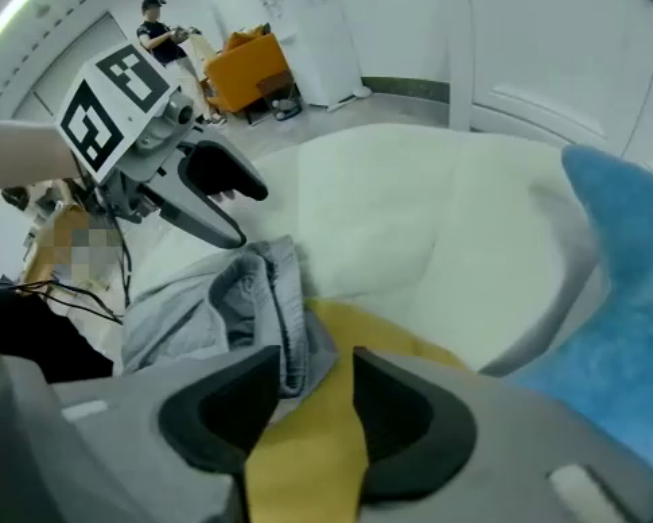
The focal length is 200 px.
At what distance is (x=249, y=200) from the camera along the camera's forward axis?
28.2 centimetres

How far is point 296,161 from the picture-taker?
31.4 centimetres

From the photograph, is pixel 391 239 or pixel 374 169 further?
pixel 374 169

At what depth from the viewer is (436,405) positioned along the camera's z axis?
56mm

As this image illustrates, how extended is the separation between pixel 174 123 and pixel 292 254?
16.4 cm

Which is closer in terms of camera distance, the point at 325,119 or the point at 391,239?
the point at 391,239

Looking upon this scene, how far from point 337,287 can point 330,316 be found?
0.122ft

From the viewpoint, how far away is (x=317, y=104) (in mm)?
1064

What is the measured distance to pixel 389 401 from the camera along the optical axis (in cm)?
7.9

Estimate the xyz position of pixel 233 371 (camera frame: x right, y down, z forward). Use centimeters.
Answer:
(-3.8, 4.7, 7.5)

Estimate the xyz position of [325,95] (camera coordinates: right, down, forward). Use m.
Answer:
(0.006, -0.932, 0.941)

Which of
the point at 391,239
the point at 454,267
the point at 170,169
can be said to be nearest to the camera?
the point at 170,169

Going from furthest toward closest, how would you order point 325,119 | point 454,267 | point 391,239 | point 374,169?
point 325,119 → point 374,169 → point 391,239 → point 454,267

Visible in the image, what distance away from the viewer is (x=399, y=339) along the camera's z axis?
0.512 feet

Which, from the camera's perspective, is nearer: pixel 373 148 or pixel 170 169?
pixel 170 169

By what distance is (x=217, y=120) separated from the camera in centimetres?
157.9

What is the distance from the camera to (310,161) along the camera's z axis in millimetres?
306

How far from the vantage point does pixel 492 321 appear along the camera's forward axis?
142 millimetres

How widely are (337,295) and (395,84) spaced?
1.190 metres

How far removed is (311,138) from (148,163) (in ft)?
3.113

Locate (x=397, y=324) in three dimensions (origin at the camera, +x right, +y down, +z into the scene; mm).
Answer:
(61, 54, 168)

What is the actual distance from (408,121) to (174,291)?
980 mm

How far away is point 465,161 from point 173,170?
1.131 feet
